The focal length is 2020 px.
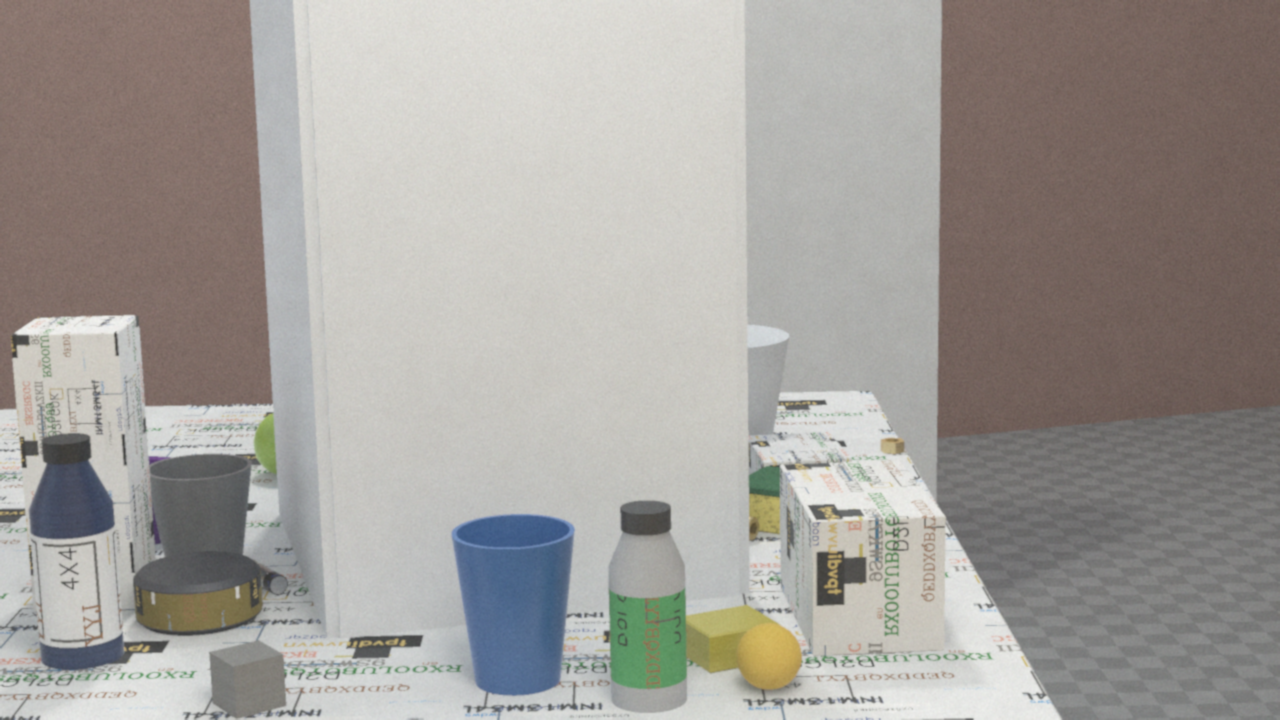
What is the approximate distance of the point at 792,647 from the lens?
1.210m

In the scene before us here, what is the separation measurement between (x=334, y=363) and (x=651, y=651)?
286 millimetres

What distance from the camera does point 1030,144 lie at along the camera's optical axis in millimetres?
4778

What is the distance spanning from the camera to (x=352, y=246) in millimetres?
1282

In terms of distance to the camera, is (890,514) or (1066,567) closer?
(890,514)

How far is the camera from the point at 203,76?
4.194 meters

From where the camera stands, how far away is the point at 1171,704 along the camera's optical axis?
3150 millimetres

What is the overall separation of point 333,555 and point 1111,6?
3.817m

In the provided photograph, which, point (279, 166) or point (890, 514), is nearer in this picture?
point (890, 514)

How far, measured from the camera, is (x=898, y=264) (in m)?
3.399

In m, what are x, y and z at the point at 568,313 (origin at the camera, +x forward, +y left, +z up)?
(1.329, 0.047, 0.031)

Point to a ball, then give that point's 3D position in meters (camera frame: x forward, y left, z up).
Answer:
(769, 656), at (1.203, -0.077, -0.177)

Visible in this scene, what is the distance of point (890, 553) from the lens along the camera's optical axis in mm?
1268

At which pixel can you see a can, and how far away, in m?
(197, 593), 1.331 m

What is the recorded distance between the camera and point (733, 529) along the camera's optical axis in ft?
4.560

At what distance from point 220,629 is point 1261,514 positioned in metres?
3.230

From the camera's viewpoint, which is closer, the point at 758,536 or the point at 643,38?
the point at 643,38

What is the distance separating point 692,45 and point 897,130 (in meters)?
2.081

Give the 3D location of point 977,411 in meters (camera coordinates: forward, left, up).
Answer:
(4.871, -0.815, -0.124)
